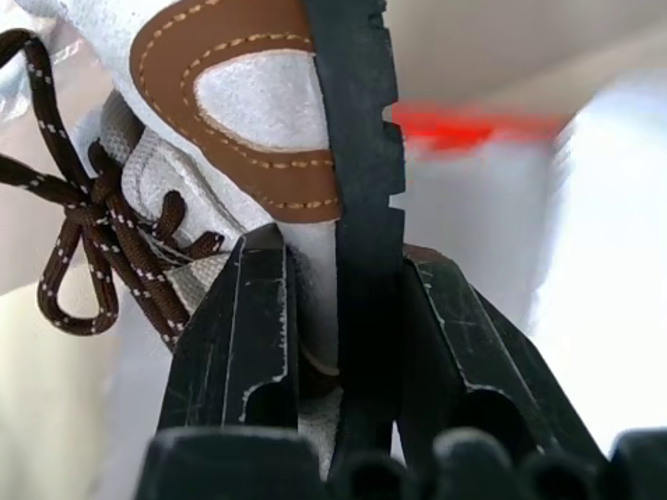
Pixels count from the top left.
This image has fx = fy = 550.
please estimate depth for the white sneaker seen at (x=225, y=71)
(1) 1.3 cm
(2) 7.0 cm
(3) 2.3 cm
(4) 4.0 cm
(2) 7.0 cm
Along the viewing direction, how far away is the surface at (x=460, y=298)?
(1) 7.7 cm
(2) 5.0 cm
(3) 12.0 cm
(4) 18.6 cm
(1) 7.7 cm
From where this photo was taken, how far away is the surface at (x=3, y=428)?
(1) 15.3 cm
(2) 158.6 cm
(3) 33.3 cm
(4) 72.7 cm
(3) 33.3 cm
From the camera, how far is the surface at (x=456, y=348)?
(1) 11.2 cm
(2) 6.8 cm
(2) 6.8 cm
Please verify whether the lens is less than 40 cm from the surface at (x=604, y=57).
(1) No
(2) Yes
(2) Yes
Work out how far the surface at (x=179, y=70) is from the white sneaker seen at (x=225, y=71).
0.7 cm
